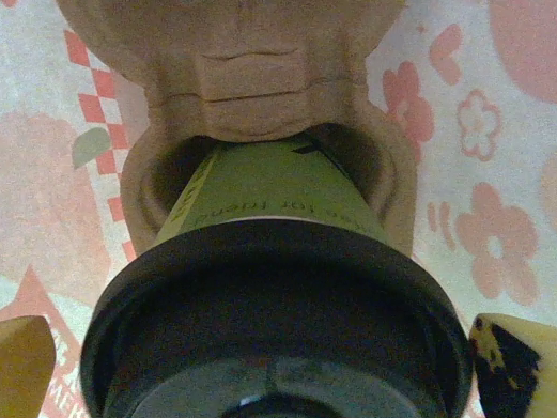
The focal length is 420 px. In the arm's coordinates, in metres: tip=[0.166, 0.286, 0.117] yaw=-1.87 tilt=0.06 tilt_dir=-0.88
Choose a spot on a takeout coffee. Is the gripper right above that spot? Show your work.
Takeout coffee: pixel (275, 338)
Where the gripper would land: (260, 337)
Error right in the image ≈ 0.001 m
Error up in the image ≈ 0.019 m
Image right, in the arm's axes = (cos(yaw), sin(yaw)) = (cos(-1.87), sin(-1.87)) = (-0.295, -0.956)
Image up, in the arm's axes = (-sin(yaw), cos(yaw)) = (0.956, -0.295)
Move = error right × image right + error up × image up = 0.001 × (-0.295, -0.956) + 0.019 × (0.956, -0.295) = (0.018, -0.007) m
Goal = tip + move = (0.166, 0.286) + (0.018, -0.007) = (0.184, 0.279) m
Length of the move = √(0.018² + (-0.007)²) = 0.019 m
Lined up (within 0.02 m)? 0.019 < 0.02, so yes
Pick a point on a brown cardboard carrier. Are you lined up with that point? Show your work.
Brown cardboard carrier: pixel (237, 60)
Where the gripper would land: (260, 337)
Error right in the image ≈ -0.005 m
Error up in the image ≈ 0.049 m
Image right, in the arm's axes = (cos(yaw), sin(yaw)) = (cos(-1.87), sin(-1.87)) = (-0.295, -0.956)
Image up, in the arm's axes = (-sin(yaw), cos(yaw)) = (0.956, -0.295)
Move = error right × image right + error up × image up = -0.005 × (-0.295, -0.956) + 0.049 × (0.956, -0.295) = (0.048, -0.010) m
Goal = tip + move = (0.166, 0.286) + (0.048, -0.010) = (0.214, 0.276) m
Length of the move = √(0.048² + (-0.010)²) = 0.049 m
Lined up (within 0.02 m)? 0.049 ≥ 0.02, so no
